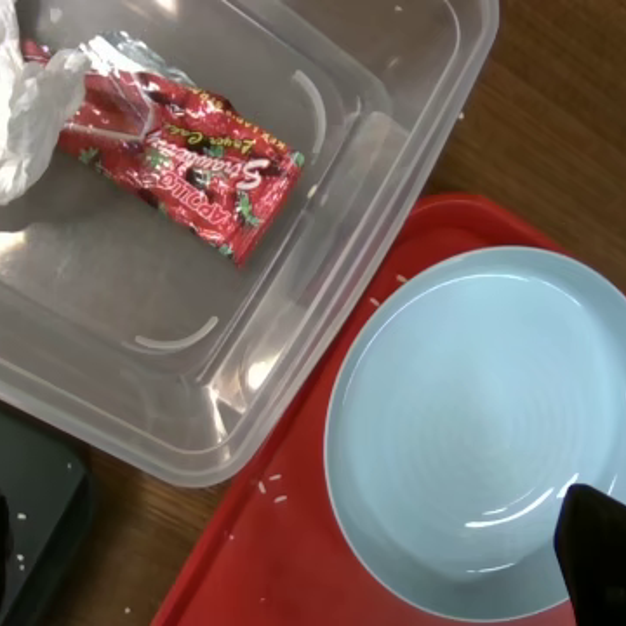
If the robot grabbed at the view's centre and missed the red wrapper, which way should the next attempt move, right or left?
left
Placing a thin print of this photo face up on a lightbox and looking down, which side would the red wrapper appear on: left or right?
left
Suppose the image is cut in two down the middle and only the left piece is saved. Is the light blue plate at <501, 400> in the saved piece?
no
